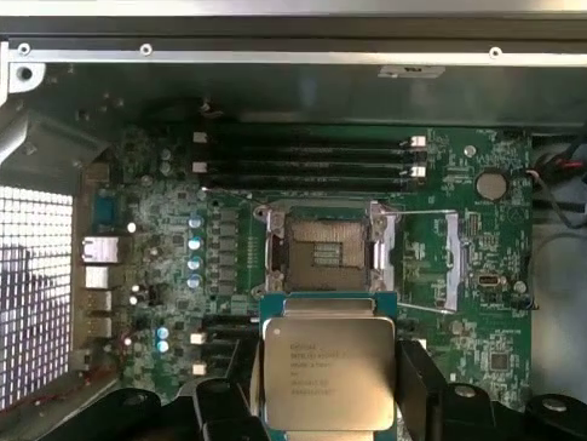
**Question:** Point to the cpu.
**Answer:** [327, 371]

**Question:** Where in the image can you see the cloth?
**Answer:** I can't tell, because I don't see any cloth.

**Question:** Determine the distance from point [308, 187] to point [301, 233].
**Answer:** approx 0.033 m

**Question:** What is the depth value of point [419, 93]?
**Answer:** I'd say 0.254 m.

